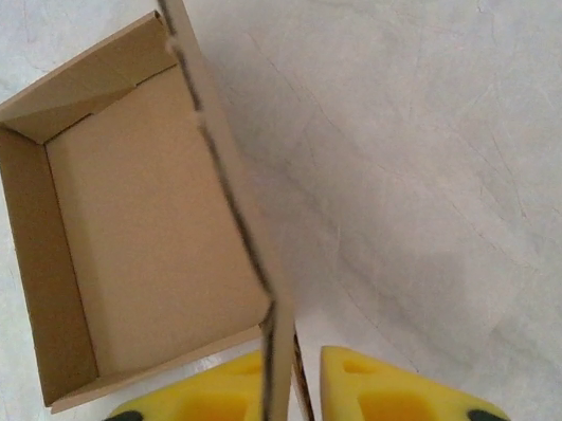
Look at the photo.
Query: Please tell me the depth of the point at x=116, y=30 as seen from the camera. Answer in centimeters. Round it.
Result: About 32 cm.
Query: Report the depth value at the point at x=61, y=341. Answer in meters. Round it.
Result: About 0.26 m.
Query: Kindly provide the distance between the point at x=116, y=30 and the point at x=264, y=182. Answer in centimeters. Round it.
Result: About 18 cm.
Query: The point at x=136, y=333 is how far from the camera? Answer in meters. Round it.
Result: About 0.27 m.
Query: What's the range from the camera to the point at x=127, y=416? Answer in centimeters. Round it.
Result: About 6 cm.
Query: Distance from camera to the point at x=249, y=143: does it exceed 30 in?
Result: No.
